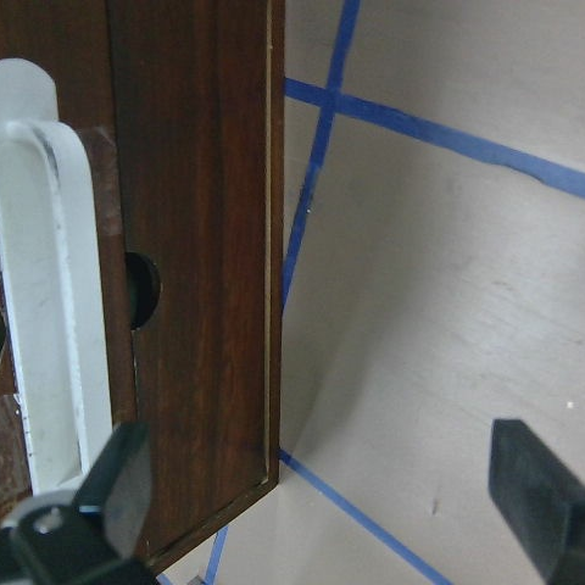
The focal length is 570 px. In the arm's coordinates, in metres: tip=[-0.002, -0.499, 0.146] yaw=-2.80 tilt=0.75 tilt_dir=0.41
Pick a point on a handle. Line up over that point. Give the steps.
Handle: at (35, 155)
Where the gripper would land: (527, 311)
Offset right in the image ≈ -0.118 m
Offset up in the image ≈ 0.076 m
Image right, in the arm's axes = (cos(yaw), sin(yaw)) = (cos(-2.80), sin(-2.80)) = (-0.942, -0.335)
Image up, in the arm's axes = (-sin(yaw), cos(yaw)) = (0.335, -0.942)
Move = offset right · image right + offset up · image up = -0.118 · (-0.942, -0.335) + 0.076 · (0.335, -0.942) = (0.137, -0.032) m
Target = tip + move = (-0.002, -0.499) + (0.137, -0.032) = (0.135, -0.531) m
Distance to move = √(0.137² + (-0.032)²) = 0.141 m
Lined up before the move (within 0.02 m)? 0.141 ≥ 0.02, so no
